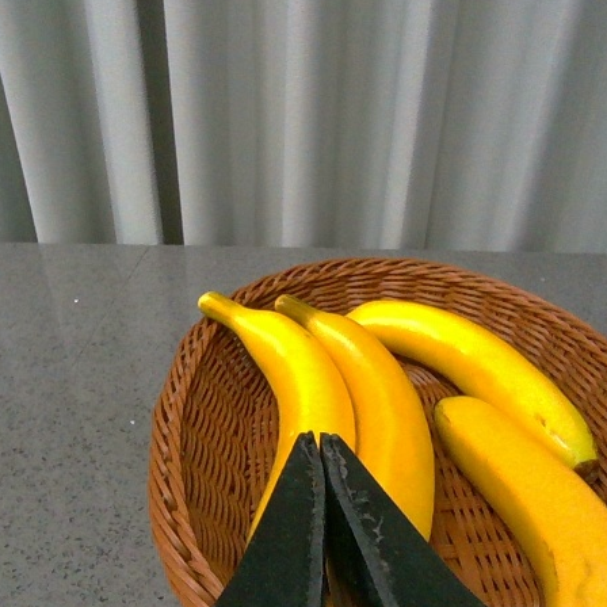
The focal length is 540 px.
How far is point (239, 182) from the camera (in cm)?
61.8
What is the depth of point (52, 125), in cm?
58.2
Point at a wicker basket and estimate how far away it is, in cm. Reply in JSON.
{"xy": [214, 420], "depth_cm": 30.1}
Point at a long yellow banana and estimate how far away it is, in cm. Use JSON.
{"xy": [431, 335], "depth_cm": 36.3}
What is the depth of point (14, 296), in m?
0.513
